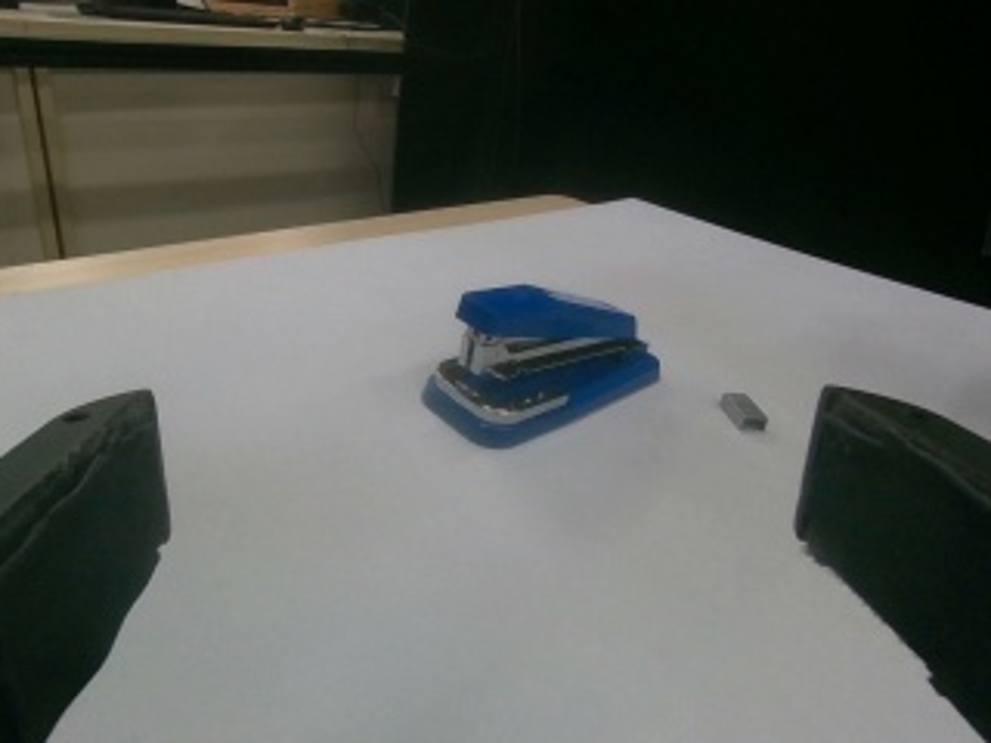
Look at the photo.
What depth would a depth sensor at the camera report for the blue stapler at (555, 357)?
13.0 in
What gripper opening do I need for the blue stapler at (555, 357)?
2.7 in
